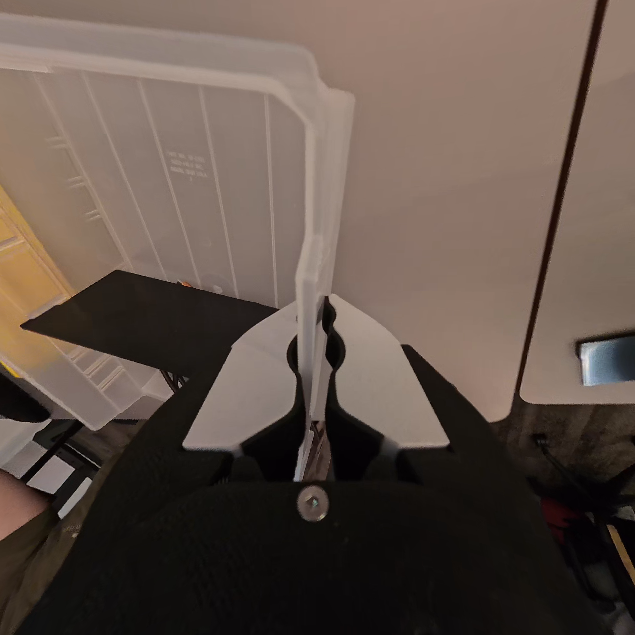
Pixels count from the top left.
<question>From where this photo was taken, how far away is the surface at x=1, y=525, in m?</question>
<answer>It's roughly 0.44 m from the lens.</answer>
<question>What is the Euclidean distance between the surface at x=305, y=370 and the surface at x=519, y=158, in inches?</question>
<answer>Best guess: 8 in.</answer>
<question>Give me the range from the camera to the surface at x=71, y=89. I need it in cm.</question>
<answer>It's about 14 cm away.</answer>
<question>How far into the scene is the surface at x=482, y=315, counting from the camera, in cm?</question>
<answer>Around 25 cm.</answer>
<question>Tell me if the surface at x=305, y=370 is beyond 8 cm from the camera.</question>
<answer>Yes</answer>
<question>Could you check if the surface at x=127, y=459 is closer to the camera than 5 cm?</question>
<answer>No</answer>
